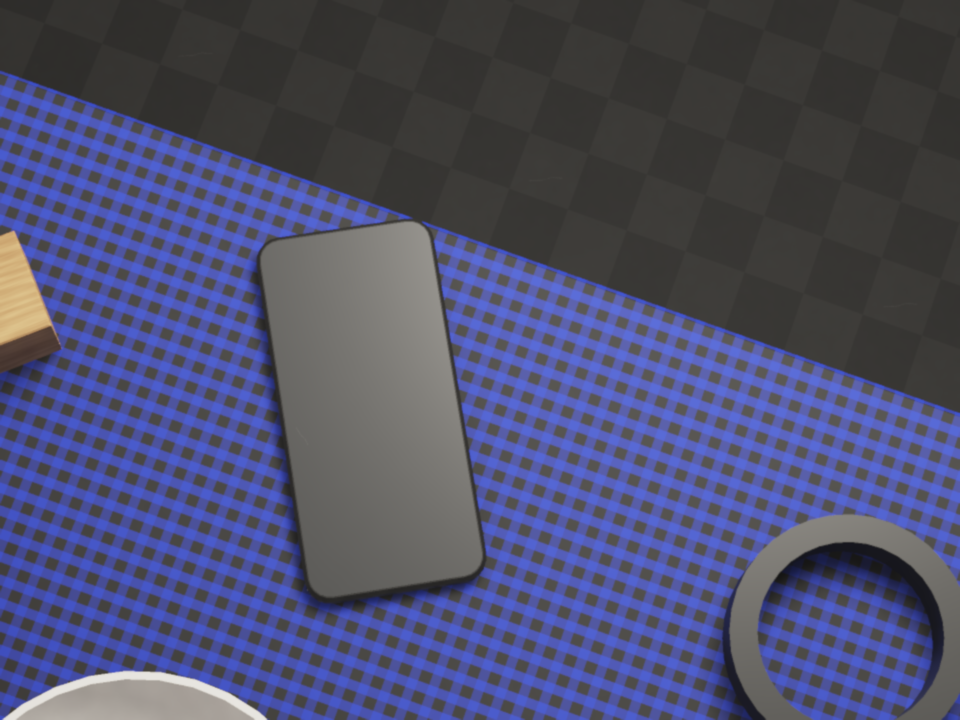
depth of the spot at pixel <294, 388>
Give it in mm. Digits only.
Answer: 1153
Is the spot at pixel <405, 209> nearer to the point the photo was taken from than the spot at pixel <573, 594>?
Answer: no
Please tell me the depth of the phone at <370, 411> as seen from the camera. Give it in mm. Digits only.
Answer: 1152
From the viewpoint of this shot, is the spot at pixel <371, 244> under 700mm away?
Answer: no
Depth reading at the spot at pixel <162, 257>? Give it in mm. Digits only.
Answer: 1172
